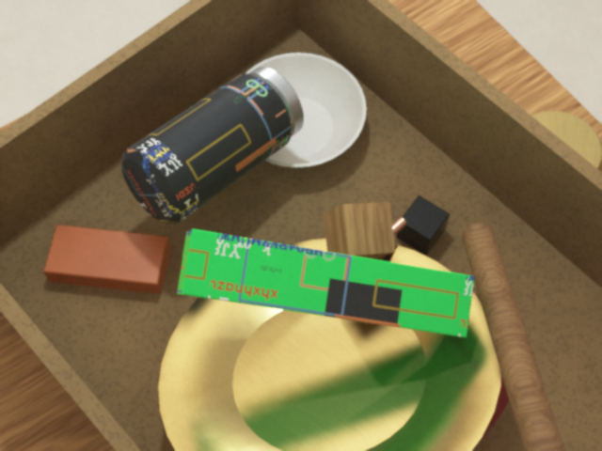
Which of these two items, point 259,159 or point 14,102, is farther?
point 14,102

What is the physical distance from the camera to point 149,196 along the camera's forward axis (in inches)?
28.67

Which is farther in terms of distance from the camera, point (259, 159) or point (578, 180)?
point (259, 159)

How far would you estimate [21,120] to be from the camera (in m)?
0.72

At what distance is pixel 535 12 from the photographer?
2056mm

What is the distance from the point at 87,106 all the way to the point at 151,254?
0.13 meters

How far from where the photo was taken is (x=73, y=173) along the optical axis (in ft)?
2.65

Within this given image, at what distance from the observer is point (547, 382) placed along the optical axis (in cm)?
74.3

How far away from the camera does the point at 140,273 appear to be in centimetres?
76.7

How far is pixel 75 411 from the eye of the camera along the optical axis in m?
0.74

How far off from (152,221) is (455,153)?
0.28m

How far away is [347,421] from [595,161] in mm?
331

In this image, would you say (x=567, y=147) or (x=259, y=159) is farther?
(x=259, y=159)

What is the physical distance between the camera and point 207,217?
815mm

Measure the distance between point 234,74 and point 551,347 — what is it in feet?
1.27

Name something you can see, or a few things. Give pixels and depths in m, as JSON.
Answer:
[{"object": "cube", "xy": [423, 225], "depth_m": 0.774}, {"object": "box", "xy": [324, 283], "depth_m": 0.629}]

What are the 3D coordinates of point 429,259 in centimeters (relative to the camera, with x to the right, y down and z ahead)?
(10.3, 2.7, 73.3)

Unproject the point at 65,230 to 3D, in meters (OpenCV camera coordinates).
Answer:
(-0.202, 0.004, 0.786)
